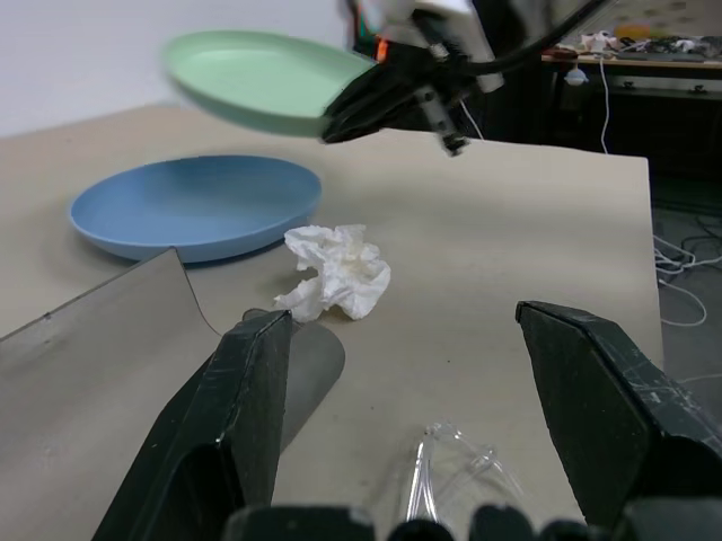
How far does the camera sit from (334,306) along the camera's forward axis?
10.82 inches

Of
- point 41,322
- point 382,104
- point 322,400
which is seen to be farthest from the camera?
point 382,104

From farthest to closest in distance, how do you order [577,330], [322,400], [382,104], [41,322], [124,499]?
[382,104] → [322,400] → [41,322] → [577,330] → [124,499]

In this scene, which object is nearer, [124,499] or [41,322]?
[124,499]

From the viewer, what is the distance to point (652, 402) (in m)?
0.06

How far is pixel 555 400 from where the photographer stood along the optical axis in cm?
8.6

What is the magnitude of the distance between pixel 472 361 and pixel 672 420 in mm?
181

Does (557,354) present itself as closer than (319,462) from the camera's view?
Yes

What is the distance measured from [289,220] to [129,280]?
154mm

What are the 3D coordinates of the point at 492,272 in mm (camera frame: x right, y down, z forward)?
(91, 0, 312)

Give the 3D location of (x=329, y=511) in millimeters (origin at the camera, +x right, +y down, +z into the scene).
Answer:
(-4, 28, 52)

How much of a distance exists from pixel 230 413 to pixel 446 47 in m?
0.22

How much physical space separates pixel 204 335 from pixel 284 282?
2.97 inches

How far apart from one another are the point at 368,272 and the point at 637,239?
0.24 m

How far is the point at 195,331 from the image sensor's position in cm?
22.9

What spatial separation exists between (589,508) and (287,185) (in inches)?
14.72

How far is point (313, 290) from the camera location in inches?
10.35

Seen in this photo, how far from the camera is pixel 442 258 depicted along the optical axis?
0.33 m

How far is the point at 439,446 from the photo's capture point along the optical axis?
0.19m

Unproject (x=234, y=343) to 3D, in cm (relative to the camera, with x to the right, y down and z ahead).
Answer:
(-2.2, 1.2, 7.6)

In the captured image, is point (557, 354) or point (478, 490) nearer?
point (557, 354)

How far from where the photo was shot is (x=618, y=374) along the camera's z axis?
66 millimetres

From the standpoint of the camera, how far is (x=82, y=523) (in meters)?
0.16
